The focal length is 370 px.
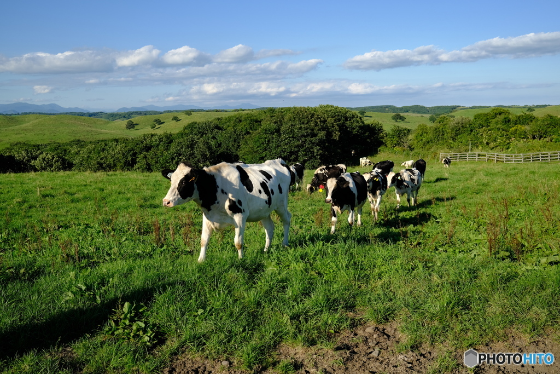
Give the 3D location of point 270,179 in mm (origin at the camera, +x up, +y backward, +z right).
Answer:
(150, -7910, -202)

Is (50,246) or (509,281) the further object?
(50,246)

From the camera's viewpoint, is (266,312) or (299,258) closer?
(266,312)

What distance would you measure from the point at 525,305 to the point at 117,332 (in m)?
5.59

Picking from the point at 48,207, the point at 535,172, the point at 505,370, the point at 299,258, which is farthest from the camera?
the point at 535,172

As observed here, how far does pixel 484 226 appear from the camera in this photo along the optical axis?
1027 centimetres

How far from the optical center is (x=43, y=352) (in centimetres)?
438

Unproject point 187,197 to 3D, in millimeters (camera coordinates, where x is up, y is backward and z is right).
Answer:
(-186, -6371, -1578)

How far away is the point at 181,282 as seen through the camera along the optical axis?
19.5ft

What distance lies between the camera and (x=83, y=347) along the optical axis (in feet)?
14.6

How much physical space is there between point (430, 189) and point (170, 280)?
56.3ft

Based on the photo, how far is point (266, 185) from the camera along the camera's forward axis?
25.1 feet

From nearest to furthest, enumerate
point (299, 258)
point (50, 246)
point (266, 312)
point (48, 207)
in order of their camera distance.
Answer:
point (266, 312), point (299, 258), point (50, 246), point (48, 207)

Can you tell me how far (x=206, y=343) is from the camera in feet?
15.1

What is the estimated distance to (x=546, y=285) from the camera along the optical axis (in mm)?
5824

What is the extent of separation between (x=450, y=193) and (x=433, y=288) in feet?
43.6

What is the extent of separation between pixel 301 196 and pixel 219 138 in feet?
179

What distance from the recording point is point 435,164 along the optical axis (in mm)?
41062

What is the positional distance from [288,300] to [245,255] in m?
1.95

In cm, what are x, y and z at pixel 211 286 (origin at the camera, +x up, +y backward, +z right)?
(-155, -582, -107)

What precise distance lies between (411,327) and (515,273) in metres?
2.73

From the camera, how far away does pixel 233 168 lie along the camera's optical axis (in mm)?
7289

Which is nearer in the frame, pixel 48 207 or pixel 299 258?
pixel 299 258
